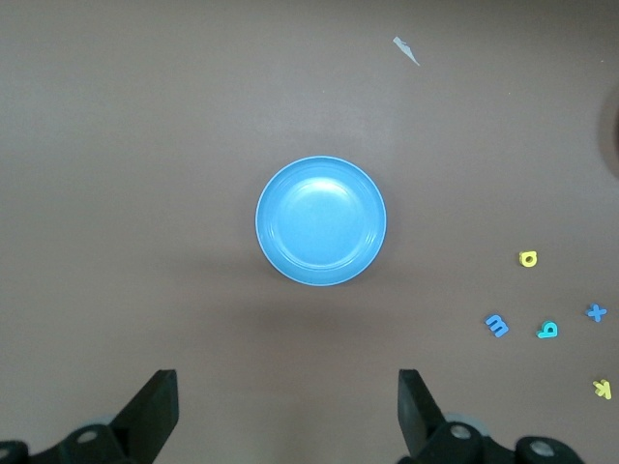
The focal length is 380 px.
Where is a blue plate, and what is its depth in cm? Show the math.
Position in the image: (321, 215)
Edges: (274, 267), (366, 175)
Size in the image = sqrt((366 - 274)**2 + (267 - 175)**2) = 130 px
True size ~ 19.6 cm
Depth = focal length * true size / size in the image = 380 * 19.6 / 130 = 57.3 cm
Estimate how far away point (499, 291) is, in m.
0.606
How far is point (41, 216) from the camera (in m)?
0.586
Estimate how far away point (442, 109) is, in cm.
56.6
